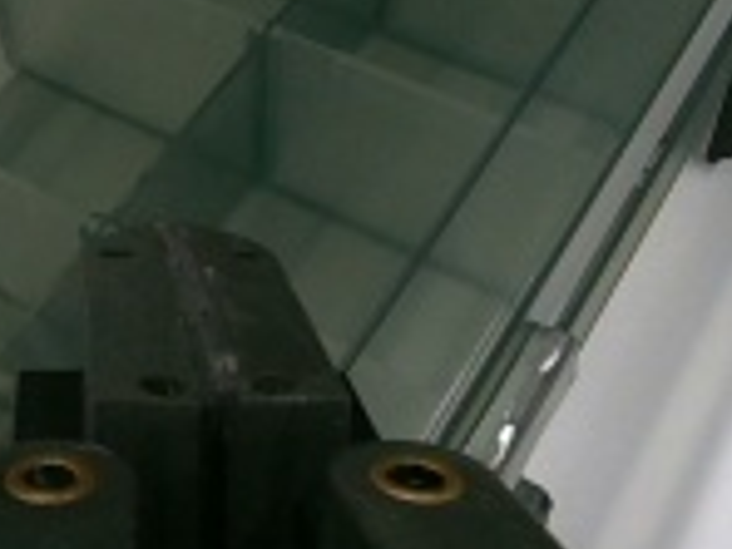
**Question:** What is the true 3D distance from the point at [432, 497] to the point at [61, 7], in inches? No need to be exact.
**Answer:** Roughly 6 in.

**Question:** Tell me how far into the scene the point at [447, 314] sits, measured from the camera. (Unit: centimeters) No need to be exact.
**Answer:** Roughly 20 cm.

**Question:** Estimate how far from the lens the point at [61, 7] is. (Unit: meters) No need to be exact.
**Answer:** Roughly 0.21 m.

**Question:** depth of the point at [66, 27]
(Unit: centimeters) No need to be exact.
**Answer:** Roughly 21 cm.

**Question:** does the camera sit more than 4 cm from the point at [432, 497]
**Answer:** Yes.

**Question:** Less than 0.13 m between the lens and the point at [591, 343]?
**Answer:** No.

